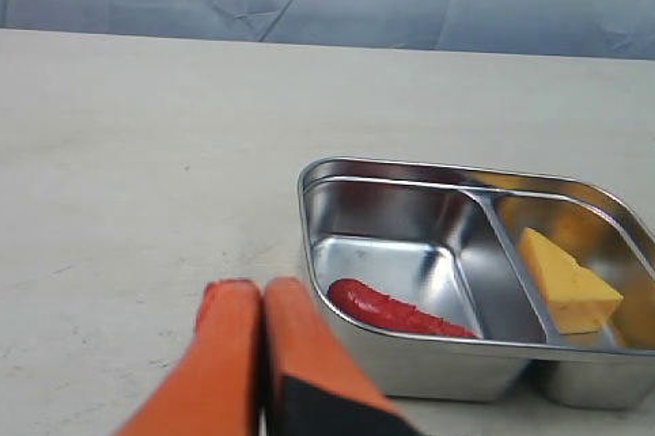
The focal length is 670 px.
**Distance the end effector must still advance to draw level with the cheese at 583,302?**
Around 25.0 centimetres

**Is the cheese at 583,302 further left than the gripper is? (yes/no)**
No

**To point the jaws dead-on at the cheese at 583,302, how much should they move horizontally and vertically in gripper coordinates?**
Right: 19.7 centimetres, then down: 15.6 centimetres

